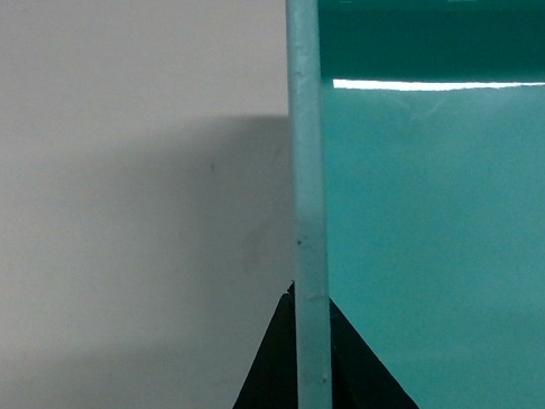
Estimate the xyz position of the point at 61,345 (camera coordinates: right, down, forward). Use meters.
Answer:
(-0.086, 0.057, 0.181)

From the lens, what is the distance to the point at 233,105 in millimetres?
208

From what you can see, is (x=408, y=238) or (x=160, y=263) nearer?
(x=408, y=238)

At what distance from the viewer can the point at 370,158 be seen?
15.5 centimetres

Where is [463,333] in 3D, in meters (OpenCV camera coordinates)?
(0.065, 0.044, 0.155)

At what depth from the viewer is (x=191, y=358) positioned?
0.624ft

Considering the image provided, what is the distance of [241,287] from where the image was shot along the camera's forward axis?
0.643ft

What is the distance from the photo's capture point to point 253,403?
0.221ft

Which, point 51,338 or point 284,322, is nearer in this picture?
point 284,322

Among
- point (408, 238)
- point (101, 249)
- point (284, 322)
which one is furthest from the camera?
point (101, 249)

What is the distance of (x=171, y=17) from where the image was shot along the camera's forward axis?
0.700 feet

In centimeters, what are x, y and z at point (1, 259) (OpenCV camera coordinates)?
(-11.3, 2.3, 18.6)

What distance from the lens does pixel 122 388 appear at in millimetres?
181

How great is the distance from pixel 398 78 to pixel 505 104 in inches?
1.57

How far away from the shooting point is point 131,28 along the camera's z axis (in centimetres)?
21.3

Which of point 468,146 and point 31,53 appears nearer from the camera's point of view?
point 468,146

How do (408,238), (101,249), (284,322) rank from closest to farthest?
(284,322) → (408,238) → (101,249)

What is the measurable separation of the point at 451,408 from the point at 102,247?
0.148 meters

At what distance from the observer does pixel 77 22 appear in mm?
212

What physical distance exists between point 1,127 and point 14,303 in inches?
3.10

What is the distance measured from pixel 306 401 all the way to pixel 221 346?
0.427ft
